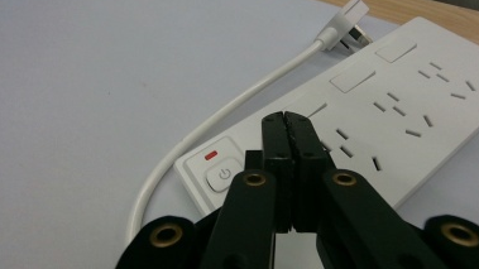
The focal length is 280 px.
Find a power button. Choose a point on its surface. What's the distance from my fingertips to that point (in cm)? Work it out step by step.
Where the fingertips would meet: pixel (281, 133), depth ≈ 11.2 cm
Power button: pixel (221, 172), depth ≈ 13.7 cm
Forward = object depth - fingertip depth = 13.7 - 11.2 = 2.5 cm
Right of the fingertips ≈ -2.8 cm
Down from the fingertips ≈ 2.1 cm
Total distance = sqrt(forward^2 + right^2 + down^2) = sqrt(2.5^2 + (-2.8)^2 + 2.1^2) = 4.3 cm
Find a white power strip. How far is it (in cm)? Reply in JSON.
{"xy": [397, 106], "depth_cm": 16.0}
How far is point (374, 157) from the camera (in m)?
0.14
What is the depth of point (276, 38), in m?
0.24
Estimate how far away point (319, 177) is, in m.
0.07
